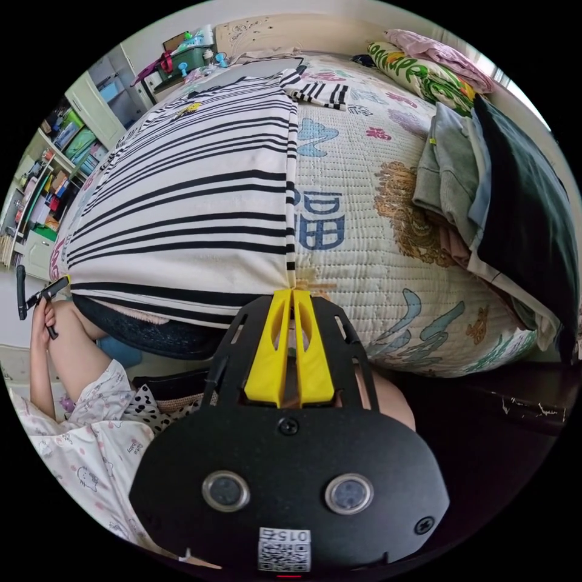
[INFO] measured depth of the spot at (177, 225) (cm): 21.0
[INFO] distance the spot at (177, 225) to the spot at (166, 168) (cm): 17.6
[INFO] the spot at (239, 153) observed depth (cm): 22.4
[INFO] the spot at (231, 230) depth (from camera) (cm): 20.7
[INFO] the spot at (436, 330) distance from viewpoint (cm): 20.0
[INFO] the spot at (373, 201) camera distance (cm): 21.7
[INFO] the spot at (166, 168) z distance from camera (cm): 23.2
